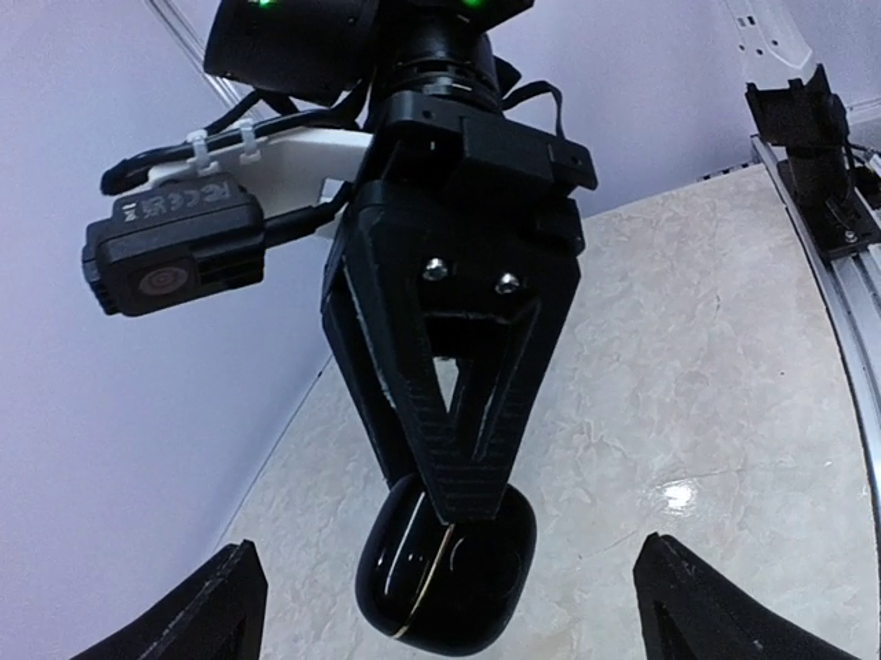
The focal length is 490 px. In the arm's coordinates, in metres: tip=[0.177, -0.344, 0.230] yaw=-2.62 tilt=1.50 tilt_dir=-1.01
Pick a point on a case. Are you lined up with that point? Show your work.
Case: pixel (443, 575)
Spot straight below the gripper: (516, 619)
Offset right in the picture ~ -0.009 m
Offset up in the picture ~ 0.008 m
Picture right, in the arm's axes = (cos(yaw), sin(yaw)) = (cos(-2.62), sin(-2.62)) = (-0.867, -0.498)
Picture up, in the arm's axes = (-sin(yaw), cos(yaw)) = (0.498, -0.867)
Move = offset right * picture right + offset up * picture up = -0.009 * (-0.867, -0.498) + 0.008 * (0.498, -0.867) = (0.012, -0.002) m
Target = tip + move = (0.177, -0.344) + (0.012, -0.002) = (0.189, -0.346) m
Length of the move = sqrt(0.012**2 + (-0.002)**2) = 0.012 m
Lined up (within 0.02 m)? 0.012 < 0.02, so yes
